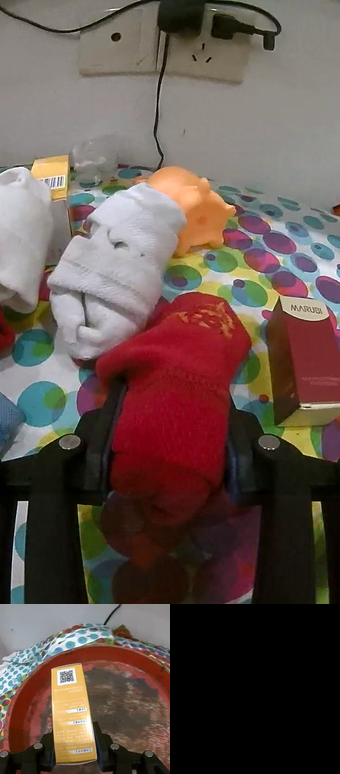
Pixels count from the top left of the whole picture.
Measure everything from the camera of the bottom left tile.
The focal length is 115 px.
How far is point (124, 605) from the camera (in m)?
0.261
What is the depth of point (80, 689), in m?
0.096
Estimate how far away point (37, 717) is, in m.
0.184
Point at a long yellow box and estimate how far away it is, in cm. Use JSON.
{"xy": [71, 714], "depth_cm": 8.7}
